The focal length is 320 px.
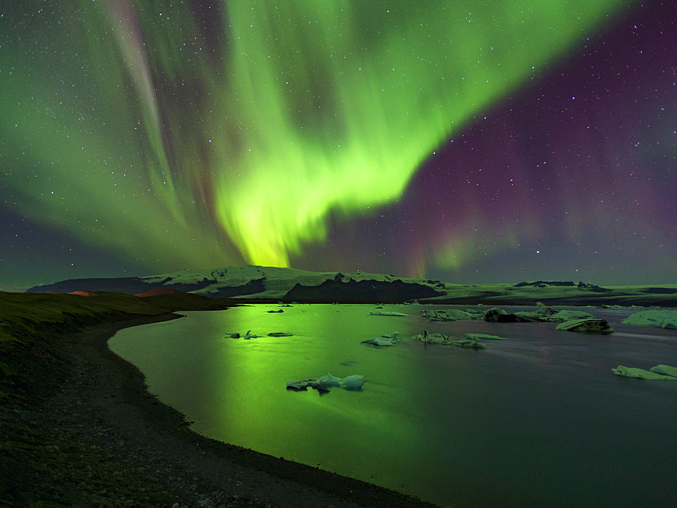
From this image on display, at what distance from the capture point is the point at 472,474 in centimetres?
636

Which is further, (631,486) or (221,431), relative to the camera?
(221,431)

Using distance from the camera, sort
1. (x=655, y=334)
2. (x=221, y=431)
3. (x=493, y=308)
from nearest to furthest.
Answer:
(x=221, y=431) → (x=655, y=334) → (x=493, y=308)

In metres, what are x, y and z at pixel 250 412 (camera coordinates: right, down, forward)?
(-2.72, 5.00, 10.11)

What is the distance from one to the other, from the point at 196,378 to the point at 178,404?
408 centimetres

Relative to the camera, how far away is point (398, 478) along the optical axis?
619 cm

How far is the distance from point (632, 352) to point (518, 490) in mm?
24405

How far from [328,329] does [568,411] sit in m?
31.6

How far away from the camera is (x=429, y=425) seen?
9116mm

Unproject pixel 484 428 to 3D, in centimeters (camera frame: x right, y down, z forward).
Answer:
(408, 490, 882)

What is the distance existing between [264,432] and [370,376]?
756 centimetres

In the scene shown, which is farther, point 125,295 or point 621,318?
point 125,295

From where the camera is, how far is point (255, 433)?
8.35 m

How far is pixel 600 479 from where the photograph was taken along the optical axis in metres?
6.24

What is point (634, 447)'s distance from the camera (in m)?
7.71

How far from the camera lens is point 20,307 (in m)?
24.4

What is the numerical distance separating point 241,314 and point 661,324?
71.5 metres

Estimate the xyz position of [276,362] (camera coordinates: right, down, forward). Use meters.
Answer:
(-3.60, 6.37, 18.77)

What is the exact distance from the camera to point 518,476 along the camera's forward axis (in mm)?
6273

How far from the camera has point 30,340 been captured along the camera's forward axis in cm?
1471

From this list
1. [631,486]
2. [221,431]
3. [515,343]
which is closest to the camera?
[631,486]

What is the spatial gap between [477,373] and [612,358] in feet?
37.5

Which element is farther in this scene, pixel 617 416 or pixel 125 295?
pixel 125 295
